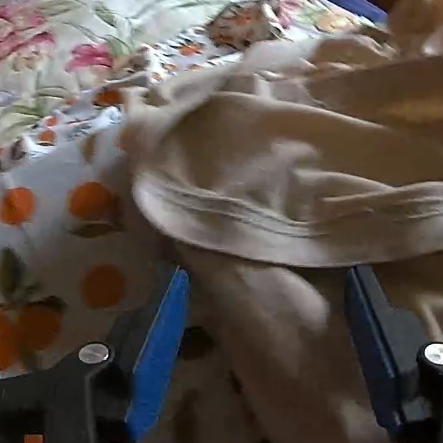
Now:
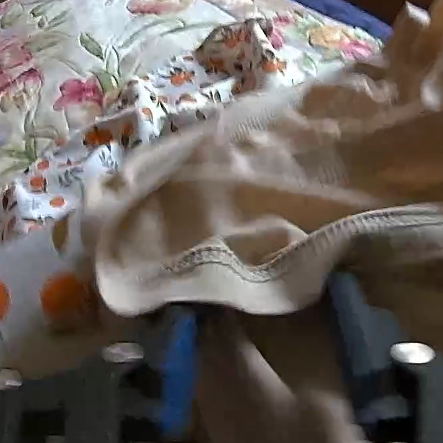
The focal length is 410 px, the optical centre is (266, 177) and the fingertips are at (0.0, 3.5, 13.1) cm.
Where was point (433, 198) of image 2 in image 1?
[429, 135]
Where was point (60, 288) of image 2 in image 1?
[88, 195]
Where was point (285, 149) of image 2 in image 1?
[301, 84]
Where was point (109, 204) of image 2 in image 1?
[154, 113]
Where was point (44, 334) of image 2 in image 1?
[69, 234]
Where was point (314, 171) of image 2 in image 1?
[325, 101]
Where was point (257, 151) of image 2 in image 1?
[280, 79]
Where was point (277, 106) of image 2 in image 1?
[297, 49]
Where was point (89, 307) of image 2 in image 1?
[113, 216]
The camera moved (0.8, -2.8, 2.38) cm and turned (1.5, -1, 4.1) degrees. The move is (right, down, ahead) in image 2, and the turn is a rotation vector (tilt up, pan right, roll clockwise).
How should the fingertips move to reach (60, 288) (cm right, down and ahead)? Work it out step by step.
In image 1: (88, 195)
Lens distortion: too large to triangulate
Estimated depth ≈ 14.9 cm
Right of the camera ≈ -8.5 cm
Down from the camera ≈ 4.6 cm
Offset = (right, down, depth) − fingertips = (-8.5, 4.6, 14.9) − (0.0, 3.5, 13.1) = (-8.5, 1.1, 1.8) cm
Between the fingers? no
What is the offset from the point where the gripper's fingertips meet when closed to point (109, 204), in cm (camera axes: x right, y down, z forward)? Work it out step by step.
In image 1: (154, 113)
Lens distortion: small
Corrected for the turn = (154, 113) rotated by (-1.5, 1, -4.1) degrees = (158, 132)
Disparity in y = 132 − 204 = -72 px
Pixels from centre = 132 − 177 = -45 px
Depth = (focal length × move down − pixels from centre × move ahead) ÷ disparity = (410 × (-2.8) − (-45) × 2.38) ÷ (-72) = (-1148 − (-107.1)) ÷ (-72) = -1040.9 ÷ (-72) = 14.5 cm
Right of the camera ≈ -5.8 cm
Down from the camera ≈ 1.0 cm
Offset = (right, down, depth) − fingertips = (-5.8, 1.0, 14.5) − (0.0, 3.5, 13.1) = (-5.8, -2.5, 1.4) cm
Between the fingers? no
